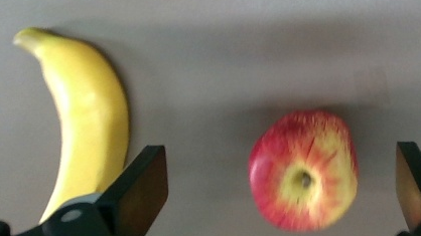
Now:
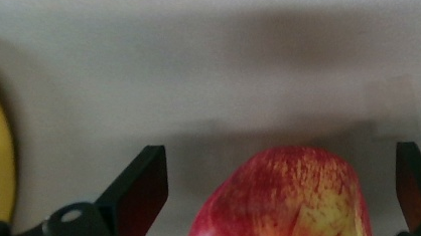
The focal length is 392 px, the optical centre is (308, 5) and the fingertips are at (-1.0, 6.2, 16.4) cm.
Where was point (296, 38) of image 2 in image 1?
[310, 41]
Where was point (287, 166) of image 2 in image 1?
[306, 118]
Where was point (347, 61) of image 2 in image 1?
[343, 57]
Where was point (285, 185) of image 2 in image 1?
[305, 127]
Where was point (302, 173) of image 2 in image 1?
[315, 122]
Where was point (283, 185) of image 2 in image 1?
[304, 127]
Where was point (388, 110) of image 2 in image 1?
[369, 90]
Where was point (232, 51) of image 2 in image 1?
[268, 50]
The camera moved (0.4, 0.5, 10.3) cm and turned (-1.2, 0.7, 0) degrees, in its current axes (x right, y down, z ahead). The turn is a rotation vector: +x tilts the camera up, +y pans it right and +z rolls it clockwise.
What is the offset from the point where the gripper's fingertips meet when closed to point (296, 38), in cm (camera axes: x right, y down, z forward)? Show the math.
Same point in image 1: (310, 41)
Lens distortion: small
Corrected for the turn = (310, 41) rotated by (1.2, -0.7, 0) degrees = (305, 33)
Shift in x = 305 - 296 = 9 px, too small to triangulate
Depth ~ 18.7 cm
Right of the camera = (x - centre x) * depth / focal length = (296 - 308) * 18.7 / 392 = -0.6 cm
Down from the camera = (y - centre y) * depth / focal length = (38 - 5) * 18.7 / 392 = 1.6 cm
From the fingertips = (right, down, depth) - fingertips = (-0.6, 1.6, 18.7) - (-1.0, 6.2, 16.4) = (0.4, -4.6, 2.3) cm
Between the fingers? no
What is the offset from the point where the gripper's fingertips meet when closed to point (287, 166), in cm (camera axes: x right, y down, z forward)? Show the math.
Same point in image 1: (306, 118)
Lens distortion: small
Corrected for the turn = (306, 118) rotated by (1.2, -0.7, 0) degrees = (301, 109)
Shift in y = 109 - 166 = -57 px
Pixels from centre = 109 - 5 = 104 px
Depth = (focal length * move down - pixels from centre * move ahead) / shift = (392 * 0.5 - 104 * 10.3) / (-57) = (196 - 1071.2) / (-57) = -875.2 / (-57) = 15.4 cm
Right of the camera = (x - centre x) * depth / focal length = (287 - 308) * 15.4 / 392 = -0.8 cm
Down from the camera = (y - centre y) * depth / focal length = (166 - 5) * 15.4 / 392 = 6.3 cm
From the fingertips = (right, down, depth) - fingertips = (-0.8, 6.3, 15.4) - (-1.0, 6.2, 16.4) = (0.2, 0.1, -1.0) cm
Between the fingers? yes
